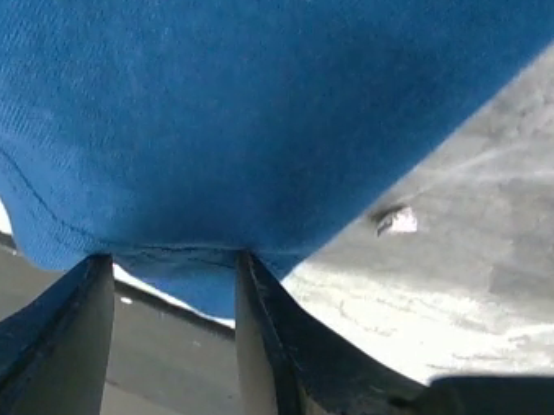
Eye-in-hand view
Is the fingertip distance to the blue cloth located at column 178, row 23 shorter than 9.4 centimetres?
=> Yes.
